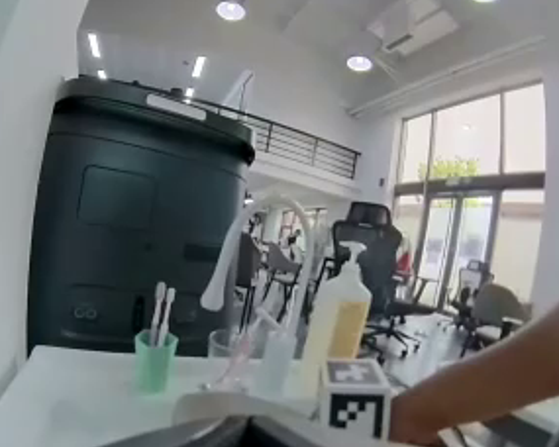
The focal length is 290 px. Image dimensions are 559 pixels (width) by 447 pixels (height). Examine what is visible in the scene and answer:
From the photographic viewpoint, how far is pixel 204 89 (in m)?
5.501

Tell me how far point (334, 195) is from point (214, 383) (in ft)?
21.306

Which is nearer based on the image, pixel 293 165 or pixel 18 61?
pixel 18 61

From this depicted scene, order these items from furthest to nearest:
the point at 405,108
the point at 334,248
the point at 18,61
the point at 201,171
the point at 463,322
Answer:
the point at 405,108 > the point at 463,322 > the point at 334,248 > the point at 201,171 > the point at 18,61

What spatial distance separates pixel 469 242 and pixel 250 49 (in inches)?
207.29

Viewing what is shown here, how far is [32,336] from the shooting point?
0.481 meters

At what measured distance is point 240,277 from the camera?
2.177 m

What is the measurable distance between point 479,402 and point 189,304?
609mm

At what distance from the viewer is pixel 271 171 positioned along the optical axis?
607.4 centimetres

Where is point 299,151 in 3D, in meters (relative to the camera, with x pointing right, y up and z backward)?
(0.424, 1.515, -6.339)

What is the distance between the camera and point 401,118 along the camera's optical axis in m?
6.249

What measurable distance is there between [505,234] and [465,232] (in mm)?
724

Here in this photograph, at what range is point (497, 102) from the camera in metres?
4.639

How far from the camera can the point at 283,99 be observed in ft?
19.547

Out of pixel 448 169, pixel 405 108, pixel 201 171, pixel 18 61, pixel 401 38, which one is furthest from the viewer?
pixel 405 108

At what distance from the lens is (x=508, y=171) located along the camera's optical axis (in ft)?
14.350

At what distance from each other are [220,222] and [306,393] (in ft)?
1.461

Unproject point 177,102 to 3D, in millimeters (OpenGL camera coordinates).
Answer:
(-209, 262, -600)

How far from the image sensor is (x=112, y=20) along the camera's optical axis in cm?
428.6

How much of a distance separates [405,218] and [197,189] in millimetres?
6029

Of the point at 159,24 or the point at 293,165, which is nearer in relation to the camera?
the point at 159,24

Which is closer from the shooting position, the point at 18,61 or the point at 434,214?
the point at 18,61

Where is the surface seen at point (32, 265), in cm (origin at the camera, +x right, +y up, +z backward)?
(-51.6, -7.3, -49.6)
